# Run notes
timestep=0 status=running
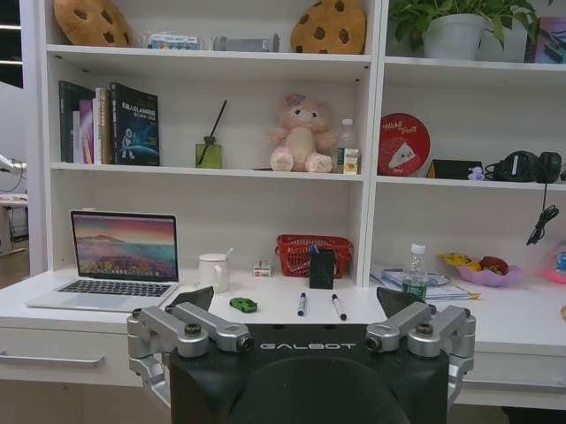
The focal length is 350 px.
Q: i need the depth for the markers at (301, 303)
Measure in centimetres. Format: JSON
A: {"answer_cm": 89.2}
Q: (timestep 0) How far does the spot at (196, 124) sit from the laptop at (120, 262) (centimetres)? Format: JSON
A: {"answer_cm": 56.2}
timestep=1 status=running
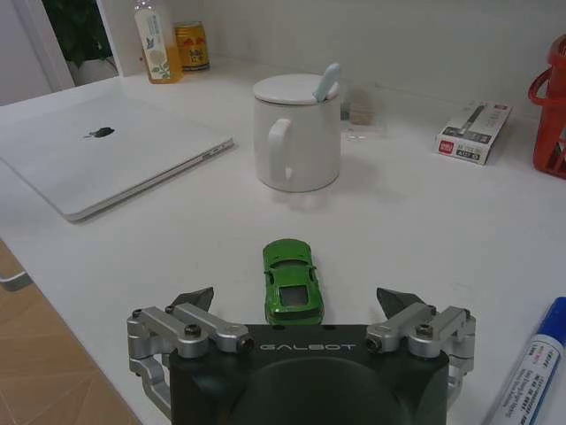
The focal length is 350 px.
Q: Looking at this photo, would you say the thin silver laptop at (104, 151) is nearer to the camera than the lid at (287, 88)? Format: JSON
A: {"answer": false}
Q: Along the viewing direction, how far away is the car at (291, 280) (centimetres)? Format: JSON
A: {"answer_cm": 23.3}
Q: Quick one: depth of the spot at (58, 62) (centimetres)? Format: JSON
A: {"answer_cm": 188.7}
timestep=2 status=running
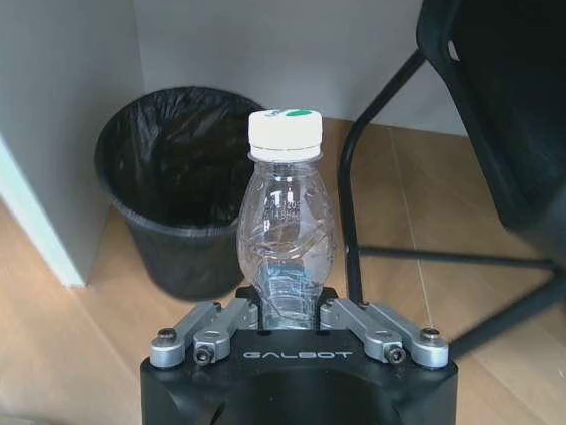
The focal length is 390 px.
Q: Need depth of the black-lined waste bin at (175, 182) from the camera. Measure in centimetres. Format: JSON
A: {"answer_cm": 64.0}
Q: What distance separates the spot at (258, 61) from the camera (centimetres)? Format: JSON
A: {"answer_cm": 84.9}
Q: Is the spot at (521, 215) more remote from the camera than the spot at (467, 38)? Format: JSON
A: {"answer": false}
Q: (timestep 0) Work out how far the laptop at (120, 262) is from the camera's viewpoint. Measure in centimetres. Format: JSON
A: {"answer_cm": 98.9}
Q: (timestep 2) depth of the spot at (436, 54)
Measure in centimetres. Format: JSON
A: {"answer_cm": 44.0}
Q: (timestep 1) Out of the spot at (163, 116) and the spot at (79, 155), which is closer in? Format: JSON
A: {"answer": "spot at (79, 155)"}
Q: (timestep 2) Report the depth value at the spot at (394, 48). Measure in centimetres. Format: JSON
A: {"answer_cm": 83.6}
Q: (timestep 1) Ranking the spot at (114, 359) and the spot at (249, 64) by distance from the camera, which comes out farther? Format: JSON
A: {"answer": "spot at (249, 64)"}
